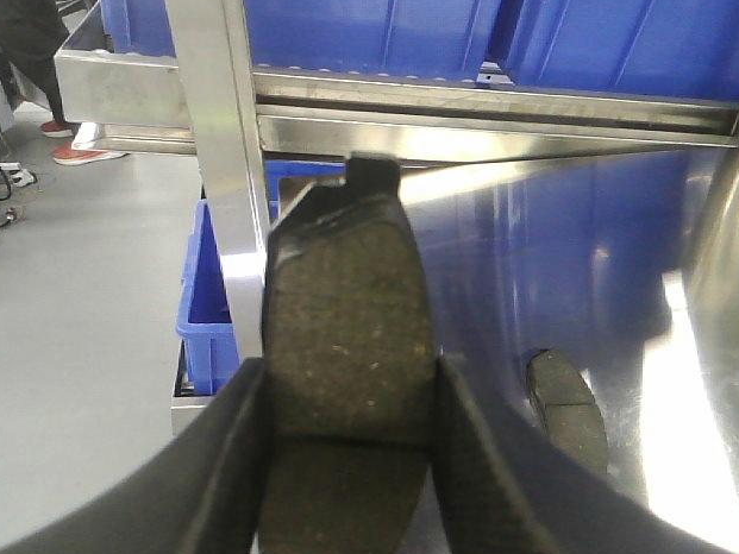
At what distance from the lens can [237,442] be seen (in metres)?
0.088

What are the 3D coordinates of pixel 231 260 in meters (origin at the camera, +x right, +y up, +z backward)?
(-0.158, 0.018, -0.669)

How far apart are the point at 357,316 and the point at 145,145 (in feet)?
1.942

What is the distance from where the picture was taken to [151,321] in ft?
5.234

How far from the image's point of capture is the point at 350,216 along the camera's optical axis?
0.108 meters

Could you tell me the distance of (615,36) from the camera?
26.52 inches

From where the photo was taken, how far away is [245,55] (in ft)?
1.735

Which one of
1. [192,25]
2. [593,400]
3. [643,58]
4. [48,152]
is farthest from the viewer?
[48,152]

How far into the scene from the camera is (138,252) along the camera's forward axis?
5.963ft

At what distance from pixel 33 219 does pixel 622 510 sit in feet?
7.212

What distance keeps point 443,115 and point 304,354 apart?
0.587 metres

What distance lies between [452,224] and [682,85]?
398 mm

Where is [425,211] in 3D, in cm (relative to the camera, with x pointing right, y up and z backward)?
(5.4, 6.4, -56.7)

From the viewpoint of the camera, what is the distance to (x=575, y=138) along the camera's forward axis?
65.0 cm

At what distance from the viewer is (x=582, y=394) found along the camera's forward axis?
389 millimetres

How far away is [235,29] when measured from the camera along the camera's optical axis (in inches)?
20.15

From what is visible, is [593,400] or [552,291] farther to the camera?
[552,291]

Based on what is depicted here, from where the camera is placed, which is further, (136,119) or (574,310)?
(136,119)

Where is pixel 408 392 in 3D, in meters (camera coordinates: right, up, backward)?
(0.007, -0.022, -0.111)

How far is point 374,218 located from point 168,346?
1.536 meters

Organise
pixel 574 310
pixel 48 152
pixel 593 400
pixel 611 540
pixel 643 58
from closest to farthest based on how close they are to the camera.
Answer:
pixel 611 540 < pixel 593 400 < pixel 574 310 < pixel 643 58 < pixel 48 152

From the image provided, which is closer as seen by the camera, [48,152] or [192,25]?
[192,25]

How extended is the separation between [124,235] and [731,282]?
1.771m
